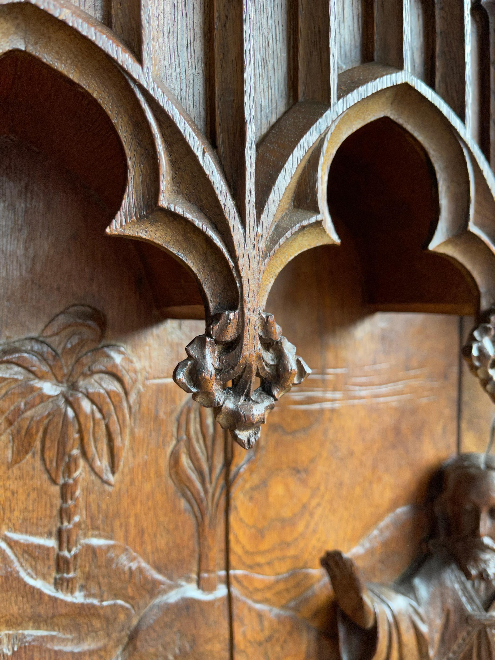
Query: I'd like the distance from the camera to the palm tree trunk seen at 69,523. A rough figure will do.
Result: 16 in
